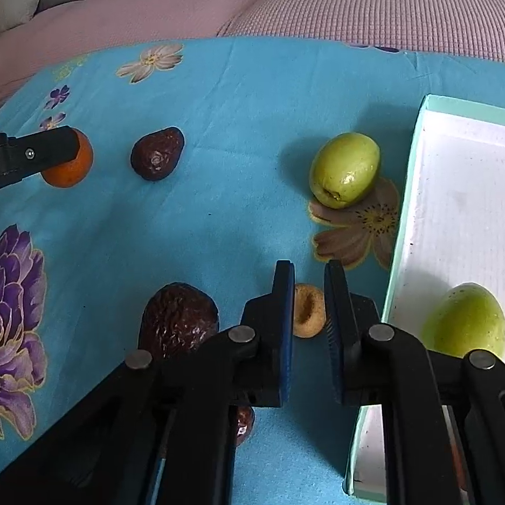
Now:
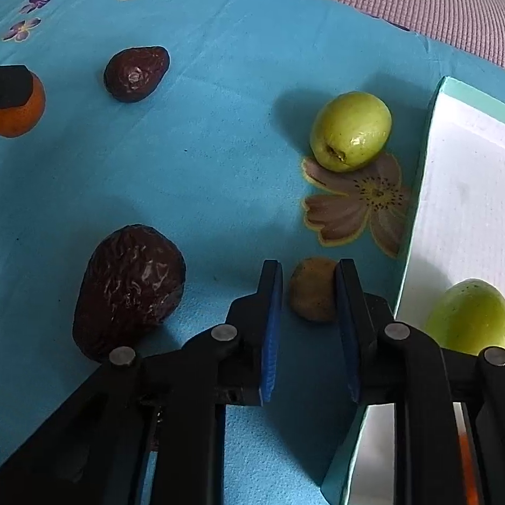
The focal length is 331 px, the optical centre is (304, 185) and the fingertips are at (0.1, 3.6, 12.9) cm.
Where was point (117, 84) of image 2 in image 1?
[143, 168]
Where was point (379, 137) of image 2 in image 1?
[367, 171]
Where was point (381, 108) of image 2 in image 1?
[367, 144]
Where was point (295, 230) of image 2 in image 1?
[307, 265]
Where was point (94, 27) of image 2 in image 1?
[114, 115]
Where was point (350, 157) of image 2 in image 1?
[344, 194]
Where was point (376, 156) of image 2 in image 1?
[371, 186]
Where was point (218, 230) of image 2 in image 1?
[243, 276]
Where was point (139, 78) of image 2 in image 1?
[160, 160]
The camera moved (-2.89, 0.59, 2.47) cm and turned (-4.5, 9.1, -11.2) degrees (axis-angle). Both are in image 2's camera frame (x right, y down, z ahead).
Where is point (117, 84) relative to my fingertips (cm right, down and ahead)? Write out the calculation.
In image 1: (143, 168)
Lens distortion: too large to triangulate
Depth by eye ≈ 16.3 cm
Right of the camera ≈ -10.8 cm
Down from the camera ≈ -5.9 cm
From the fingertips = (right, down, depth) - fingertips = (-10.8, -5.9, 16.3) - (0.1, 3.6, 12.9) = (-10.9, -9.5, 3.4) cm
Would closing now pinch that exact spot? no
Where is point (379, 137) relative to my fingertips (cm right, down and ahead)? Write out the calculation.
In image 1: (367, 171)
Lens distortion: small
Without the rotation = (367, 171) rotated by (4.5, -9.1, 11.2) degrees = (318, 153)
Shift in x = 318 - 379 = -61 px
Pixels from centre = 318 - 304 = 14 px
Depth = (focal length * move right - pixels from centre * move ahead) / shift = (331 * (-2.89) - 14 * 2.47) / (-61) = (-956.59 - 34.58) / (-61) = -991.17 / (-61) = 16.2 cm
Right of the camera = (x - centre x) * depth / focal length = (379 - 304) * 16.2 / 331 = 3.7 cm
Down from the camera = (y - centre y) * depth / focal length = (137 - 185) * 16.2 / 331 = -2.3 cm
From the fingertips = (right, down, depth) - fingertips = (3.7, -2.3, 16.2) - (0.1, 3.6, 12.9) = (3.6, -5.9, 3.3) cm
Would closing now pinch that exact spot? no
